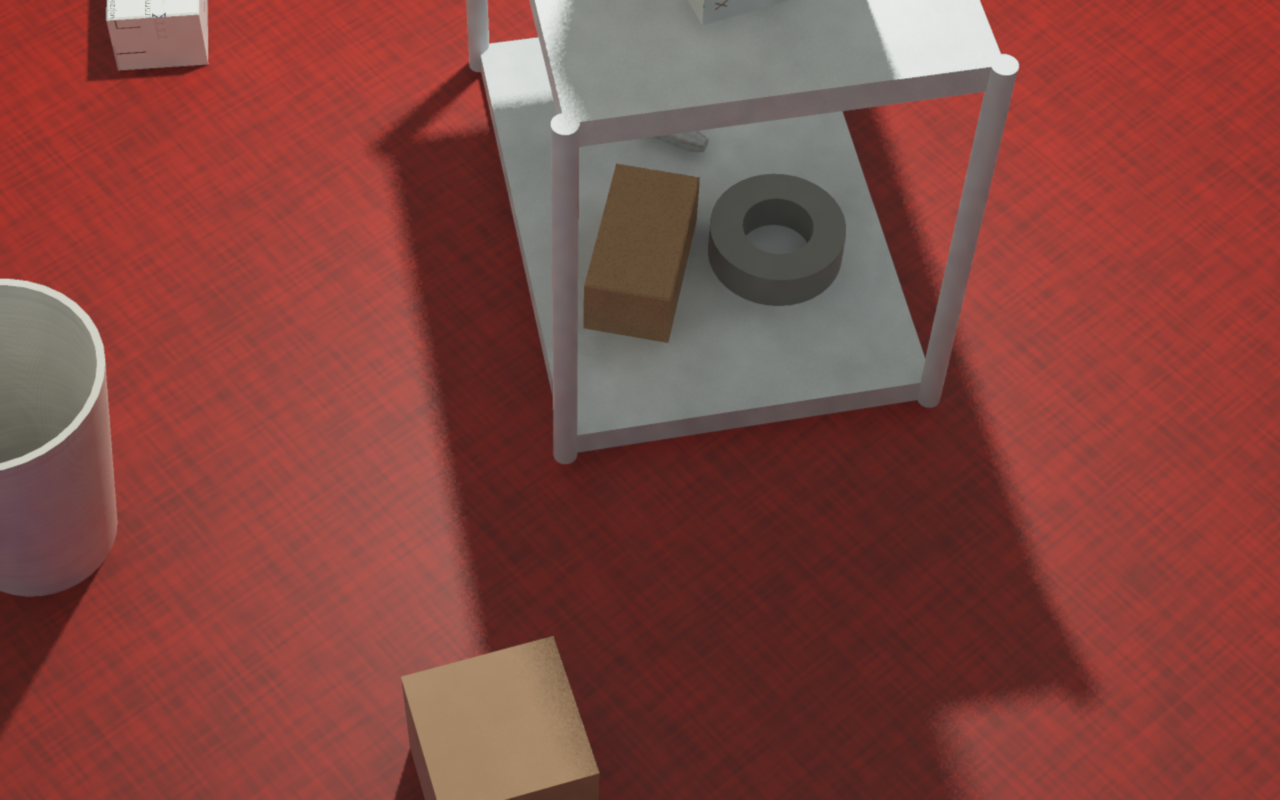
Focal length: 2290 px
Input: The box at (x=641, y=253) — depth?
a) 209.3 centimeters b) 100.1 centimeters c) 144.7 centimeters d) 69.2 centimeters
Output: b
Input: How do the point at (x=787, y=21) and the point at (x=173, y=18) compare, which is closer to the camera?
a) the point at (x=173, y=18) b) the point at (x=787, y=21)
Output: b
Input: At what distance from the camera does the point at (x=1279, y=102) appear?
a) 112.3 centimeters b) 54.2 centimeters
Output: a
